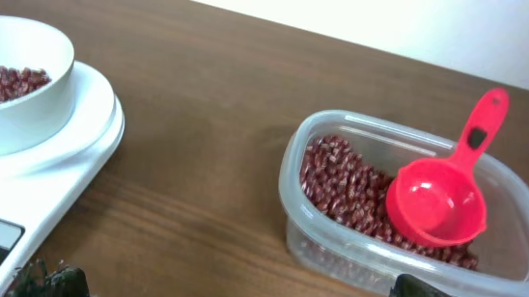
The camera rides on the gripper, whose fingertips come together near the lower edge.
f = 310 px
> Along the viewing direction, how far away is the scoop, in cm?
I'd say 22.0cm.
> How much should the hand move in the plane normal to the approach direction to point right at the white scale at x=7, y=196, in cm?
It's 16.0cm left and 3.0cm down in the gripper's frame.
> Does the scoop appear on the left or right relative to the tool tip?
Looks like right.
